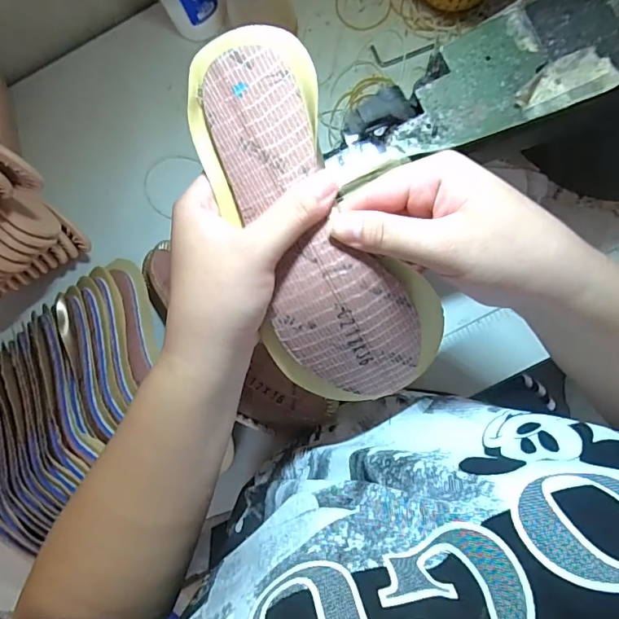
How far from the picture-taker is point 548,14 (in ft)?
0.890

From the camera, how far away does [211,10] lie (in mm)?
450

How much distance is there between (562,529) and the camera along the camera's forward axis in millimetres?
170

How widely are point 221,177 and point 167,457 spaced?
6.48 inches

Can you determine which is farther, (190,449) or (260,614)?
(190,449)

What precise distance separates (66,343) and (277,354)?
0.262 m

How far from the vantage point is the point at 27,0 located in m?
0.428

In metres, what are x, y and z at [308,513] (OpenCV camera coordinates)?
(-0.001, 0.104, 0.232)

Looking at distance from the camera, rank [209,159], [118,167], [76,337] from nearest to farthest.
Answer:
[209,159] < [76,337] < [118,167]

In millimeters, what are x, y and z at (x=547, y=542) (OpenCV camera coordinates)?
(88, 86, 169)

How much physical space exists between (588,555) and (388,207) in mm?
171

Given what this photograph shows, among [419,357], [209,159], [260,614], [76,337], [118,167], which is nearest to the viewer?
[260,614]

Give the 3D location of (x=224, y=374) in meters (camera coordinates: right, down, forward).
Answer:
(-0.046, 0.035, 0.247)

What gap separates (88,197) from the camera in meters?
0.664

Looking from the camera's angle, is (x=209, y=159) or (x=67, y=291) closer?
(x=209, y=159)

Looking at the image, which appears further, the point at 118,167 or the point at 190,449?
the point at 118,167

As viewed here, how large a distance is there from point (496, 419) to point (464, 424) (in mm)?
20

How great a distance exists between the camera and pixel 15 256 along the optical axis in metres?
0.383

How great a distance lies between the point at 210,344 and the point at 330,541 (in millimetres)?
110

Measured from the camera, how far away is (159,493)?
10.79 inches

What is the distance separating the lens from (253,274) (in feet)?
0.761

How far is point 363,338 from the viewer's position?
274mm

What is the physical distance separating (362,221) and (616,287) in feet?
0.422
